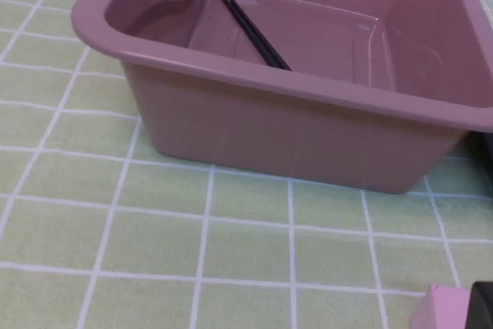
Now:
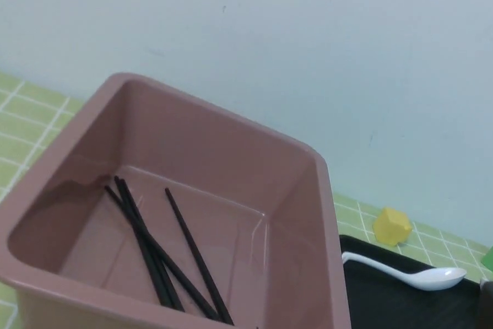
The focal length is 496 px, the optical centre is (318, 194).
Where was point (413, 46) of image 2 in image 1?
out of view
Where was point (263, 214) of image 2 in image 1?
[376, 19]
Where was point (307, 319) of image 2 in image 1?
[454, 98]
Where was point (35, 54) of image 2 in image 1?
out of view
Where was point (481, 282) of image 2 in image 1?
out of view
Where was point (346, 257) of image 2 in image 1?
hidden
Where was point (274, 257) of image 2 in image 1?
[397, 57]
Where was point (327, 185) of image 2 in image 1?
out of view
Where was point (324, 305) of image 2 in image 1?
[476, 73]
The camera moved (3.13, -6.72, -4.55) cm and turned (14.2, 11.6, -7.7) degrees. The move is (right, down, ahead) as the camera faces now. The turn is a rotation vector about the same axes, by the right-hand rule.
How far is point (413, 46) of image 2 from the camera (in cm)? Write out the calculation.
In image 1: out of view, so can't triangulate
Estimated depth: about 58.2 cm
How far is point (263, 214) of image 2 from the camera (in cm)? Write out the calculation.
In image 1: (376, 19)
Lens distortion: small
Without the rotation = (376, 19) rotated by (-14.2, -11.6, 7.7) degrees = (288, 151)
Shift in y = 151 - 214 = -63 px
Pixels from centre = 151 - 194 = -43 px
Depth = (focal length * move down - pixels from centre * move ahead) / shift = (496 * (-6.72) - (-43) * (-4.55)) / (-63) = (-3333.12 - 195.65) / (-63) = -3528.77 / (-63) = 56.0 cm
